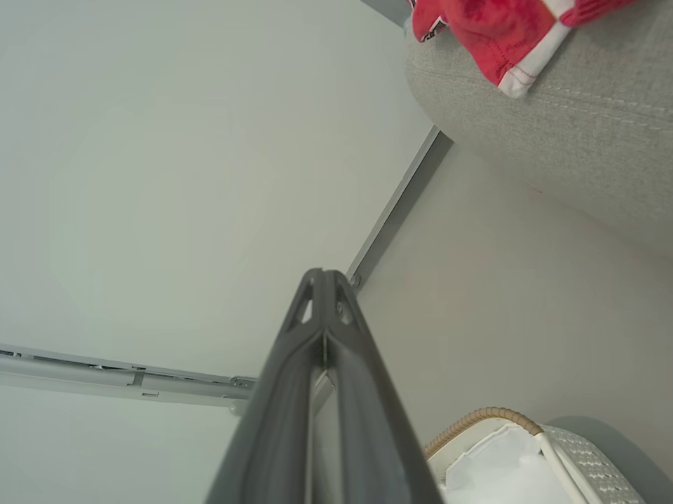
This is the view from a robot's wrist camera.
(1) is the camera less than 30 centimetres away from the spot at pixel (97, 368)
Solution: no
(2) is the camera less than 40 centimetres away from the spot at pixel (148, 400)
Solution: no
(3) is the camera less than 50 centimetres away from the spot at pixel (15, 312)
Solution: no
(4) is the camera less than 38 centimetres away from the spot at pixel (559, 281)
Solution: no
(5) is the camera less than 100 centimetres away from the spot at pixel (263, 214)
Solution: yes
(6) is the camera less than 40 centimetres away from the spot at pixel (24, 395)
Solution: no
(7) Give me the depth of the spot at pixel (484, 43). (Unit: cm) Roughly is fine. Leave out the unit.
Solution: 21
(8) What is the direct line distance between the spot at pixel (484, 43) and the spot at pixel (24, 395) (cm)? Roughly is fine. Leave out the unit.
Solution: 95
